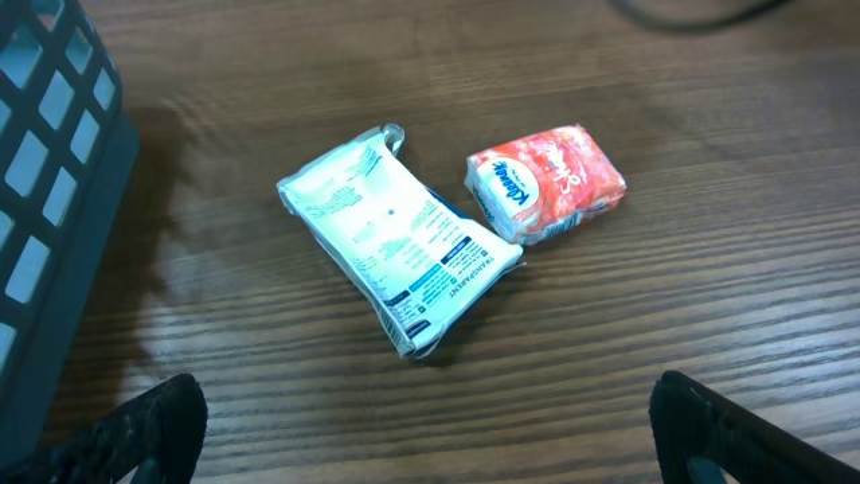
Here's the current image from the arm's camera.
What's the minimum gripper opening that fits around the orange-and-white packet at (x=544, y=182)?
7.3 centimeters.
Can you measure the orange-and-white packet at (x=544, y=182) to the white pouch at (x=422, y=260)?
7.7 centimeters.
